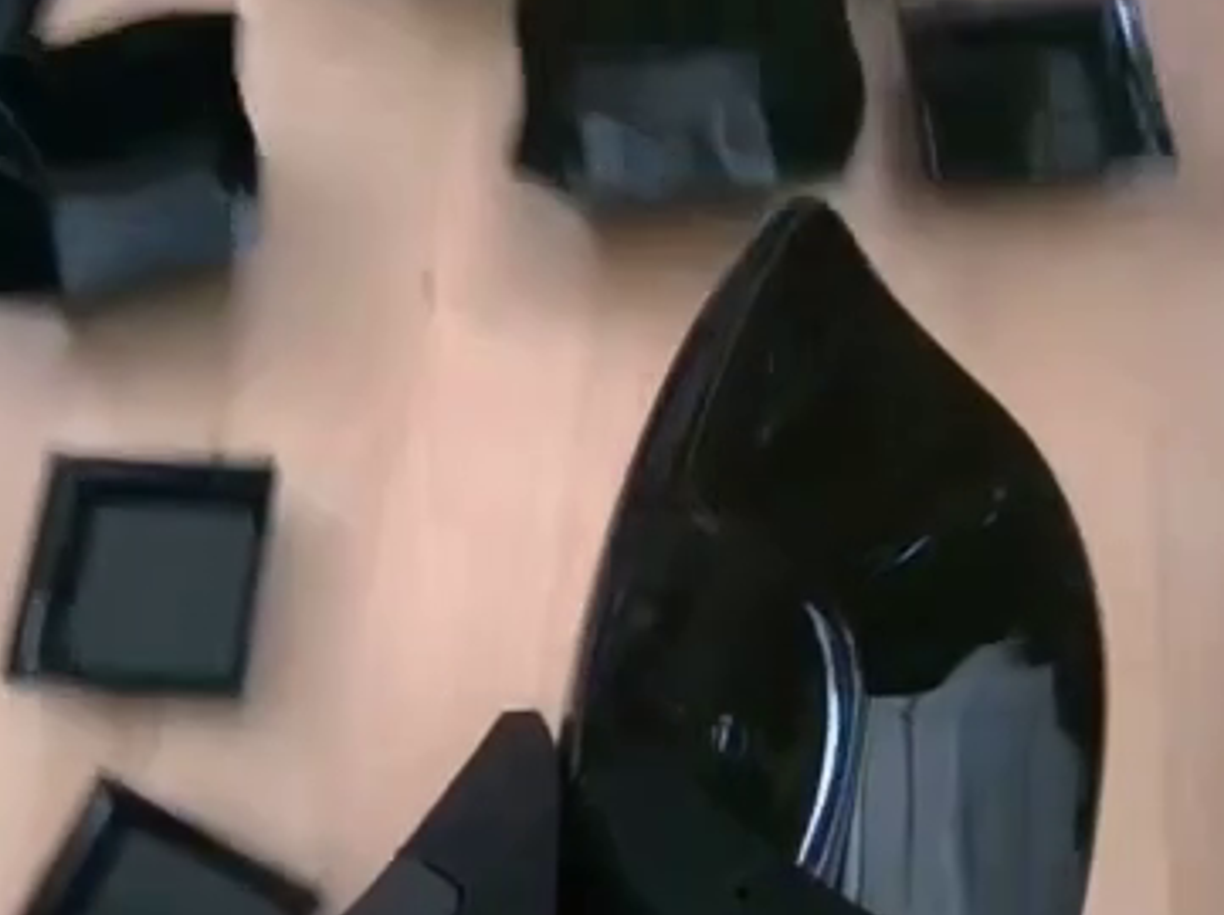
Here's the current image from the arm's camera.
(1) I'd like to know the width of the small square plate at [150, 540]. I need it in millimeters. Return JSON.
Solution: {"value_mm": 58}
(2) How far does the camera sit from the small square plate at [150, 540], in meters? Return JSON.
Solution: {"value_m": 0.284}
